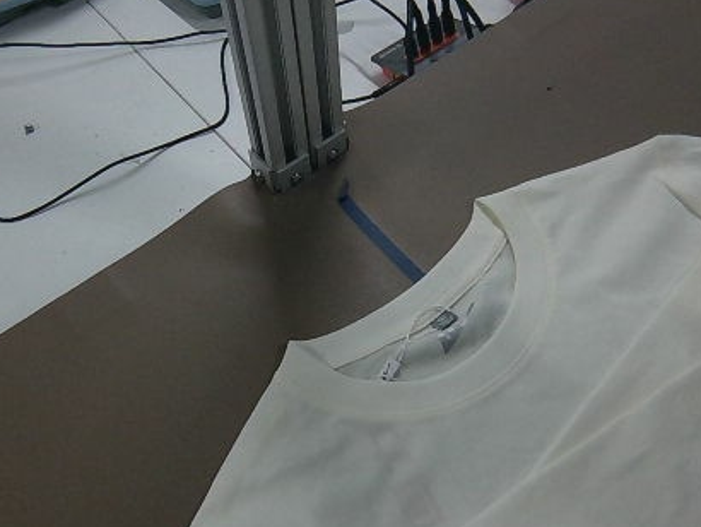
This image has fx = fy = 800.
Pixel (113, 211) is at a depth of 0.702 metres.
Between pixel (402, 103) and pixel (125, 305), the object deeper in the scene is pixel (402, 103).
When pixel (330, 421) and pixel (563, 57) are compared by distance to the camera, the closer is pixel (330, 421).
